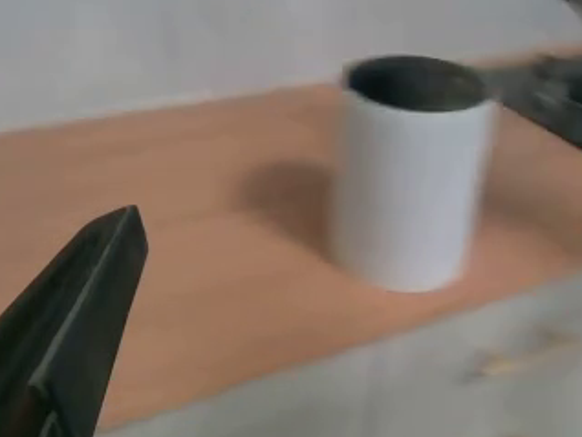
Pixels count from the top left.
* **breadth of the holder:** 13.5 cm
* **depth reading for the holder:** 53.4 cm
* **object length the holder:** 23.5 cm
